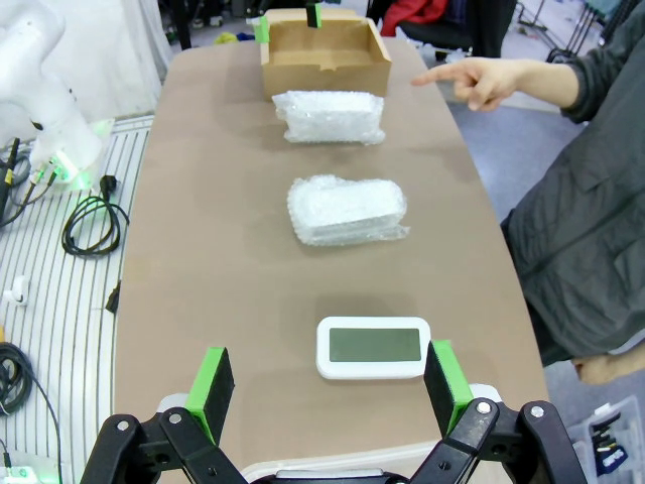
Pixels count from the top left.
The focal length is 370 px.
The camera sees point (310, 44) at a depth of 29.6 in.
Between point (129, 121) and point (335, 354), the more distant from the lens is point (129, 121).
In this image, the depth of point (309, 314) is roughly 18.9 in.
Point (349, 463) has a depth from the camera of 13.8 in.
